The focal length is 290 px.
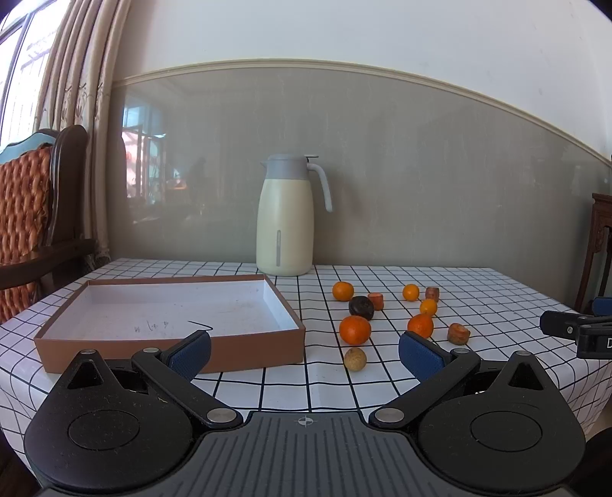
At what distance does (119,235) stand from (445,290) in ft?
2.972

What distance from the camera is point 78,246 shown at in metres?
0.584

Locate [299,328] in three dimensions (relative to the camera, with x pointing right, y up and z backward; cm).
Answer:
(-0.7, -7.3, -31.1)

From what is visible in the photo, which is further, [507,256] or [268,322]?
[507,256]

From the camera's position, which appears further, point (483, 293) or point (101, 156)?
point (101, 156)

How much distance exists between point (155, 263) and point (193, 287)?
11.91 inches

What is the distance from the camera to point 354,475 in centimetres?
4.2

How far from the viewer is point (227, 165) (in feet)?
2.337

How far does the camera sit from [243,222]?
29.54 inches

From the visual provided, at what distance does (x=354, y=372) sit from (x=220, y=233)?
0.568 m

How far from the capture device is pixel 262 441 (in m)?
0.051

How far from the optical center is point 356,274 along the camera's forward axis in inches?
26.86

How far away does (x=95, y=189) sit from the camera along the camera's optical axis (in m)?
0.648

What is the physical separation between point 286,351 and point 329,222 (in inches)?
19.67

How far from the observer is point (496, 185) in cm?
74.9

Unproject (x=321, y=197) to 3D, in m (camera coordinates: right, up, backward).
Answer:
(0.042, 0.173, -0.738)

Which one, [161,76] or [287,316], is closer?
[287,316]
